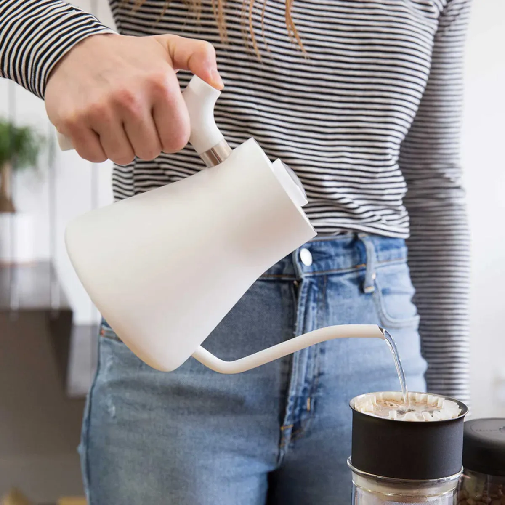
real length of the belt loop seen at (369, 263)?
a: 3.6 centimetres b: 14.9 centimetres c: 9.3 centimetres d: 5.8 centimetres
d
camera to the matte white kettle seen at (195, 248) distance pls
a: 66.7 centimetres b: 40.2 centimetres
a
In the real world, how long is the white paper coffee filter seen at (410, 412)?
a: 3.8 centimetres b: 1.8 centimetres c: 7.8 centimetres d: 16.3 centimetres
c
